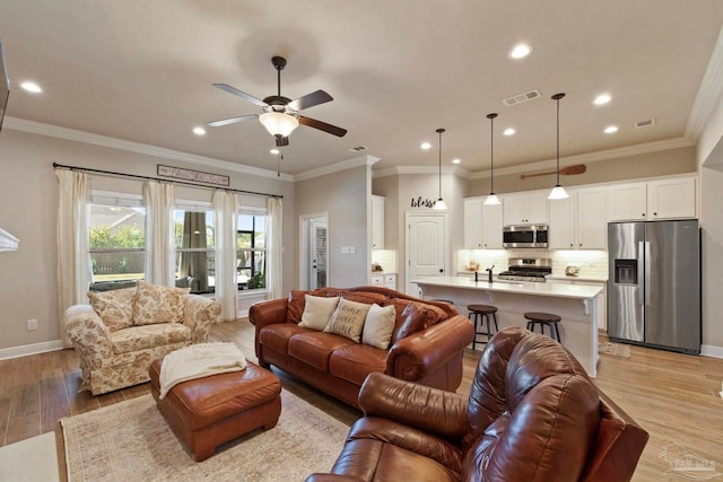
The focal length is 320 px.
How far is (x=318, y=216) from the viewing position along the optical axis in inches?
256

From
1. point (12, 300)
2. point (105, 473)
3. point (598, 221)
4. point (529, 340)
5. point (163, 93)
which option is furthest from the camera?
point (598, 221)

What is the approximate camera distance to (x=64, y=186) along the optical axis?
4246 mm

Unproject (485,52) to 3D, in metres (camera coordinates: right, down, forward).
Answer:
(1.00, -1.52, 2.60)

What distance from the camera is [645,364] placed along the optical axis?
375 centimetres

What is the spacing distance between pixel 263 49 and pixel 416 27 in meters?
1.20

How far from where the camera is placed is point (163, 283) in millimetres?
5012

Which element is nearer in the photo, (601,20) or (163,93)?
(601,20)

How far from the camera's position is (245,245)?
643 centimetres

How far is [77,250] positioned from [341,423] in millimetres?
4289

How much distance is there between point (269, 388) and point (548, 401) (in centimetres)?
194

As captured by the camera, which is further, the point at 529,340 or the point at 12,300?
the point at 12,300

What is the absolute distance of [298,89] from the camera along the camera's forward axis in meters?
3.22

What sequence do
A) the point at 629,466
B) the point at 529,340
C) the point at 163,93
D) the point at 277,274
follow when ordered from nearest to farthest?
the point at 629,466
the point at 529,340
the point at 163,93
the point at 277,274

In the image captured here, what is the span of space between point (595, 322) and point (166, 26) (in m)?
4.76

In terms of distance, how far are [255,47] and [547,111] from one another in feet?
10.5

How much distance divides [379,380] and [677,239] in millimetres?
4697

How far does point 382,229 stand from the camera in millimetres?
6383

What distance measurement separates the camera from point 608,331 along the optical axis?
4711 mm

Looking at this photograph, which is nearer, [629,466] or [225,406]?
[629,466]

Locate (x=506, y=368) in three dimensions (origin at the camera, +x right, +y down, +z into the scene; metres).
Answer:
(0.66, 0.58, 1.46)

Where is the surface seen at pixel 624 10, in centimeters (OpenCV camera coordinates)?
(174, -153, 214)

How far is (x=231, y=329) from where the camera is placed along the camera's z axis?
5277 mm
